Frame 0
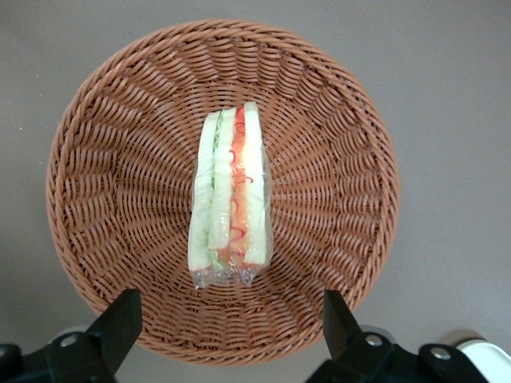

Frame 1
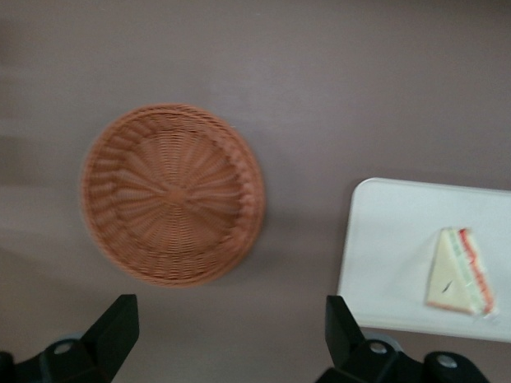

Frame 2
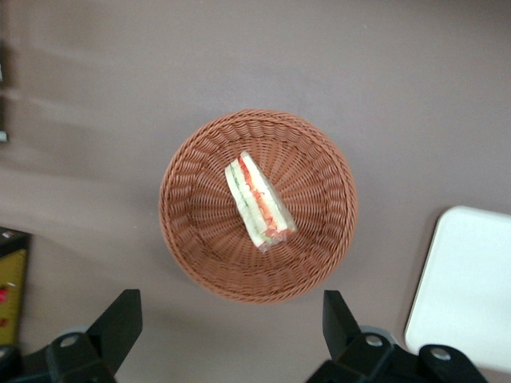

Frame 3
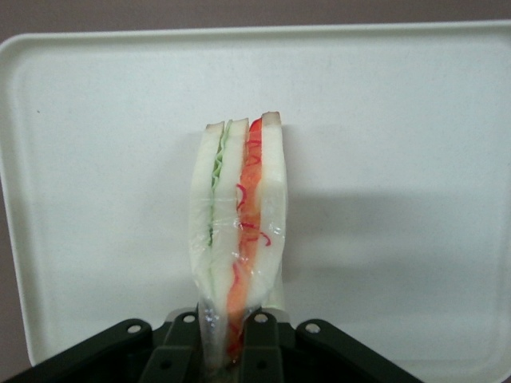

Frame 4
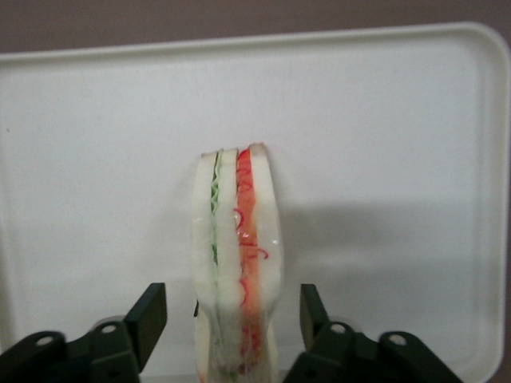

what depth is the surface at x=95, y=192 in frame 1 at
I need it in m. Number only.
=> 0.518
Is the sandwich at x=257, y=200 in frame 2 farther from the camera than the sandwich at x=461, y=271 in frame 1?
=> No
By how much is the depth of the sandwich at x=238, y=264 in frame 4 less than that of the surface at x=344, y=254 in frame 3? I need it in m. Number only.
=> 0.079
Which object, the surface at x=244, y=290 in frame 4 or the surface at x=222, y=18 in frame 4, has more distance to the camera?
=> surface at x=222, y=18 in frame 4
